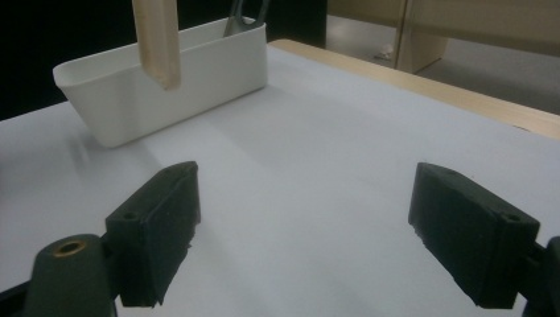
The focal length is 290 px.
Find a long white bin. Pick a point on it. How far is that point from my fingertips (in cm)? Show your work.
Where the fingertips would meet: at (302, 175), depth ≈ 11.2 cm
Long white bin: at (124, 107), depth ≈ 35.0 cm
Ahead = object depth − fingertip depth = 35.0 − 11.2 = 23.8 cm
Right of the fingertips ≈ -19.8 cm
Down from the fingertips ≈ -6.9 cm
Total distance = √(ahead² + right² + down²) = √(23.8² + (-19.8)² + (-6.9)²) = 31.7 cm
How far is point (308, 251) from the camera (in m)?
0.235
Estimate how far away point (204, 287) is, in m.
0.220
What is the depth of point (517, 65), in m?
1.912
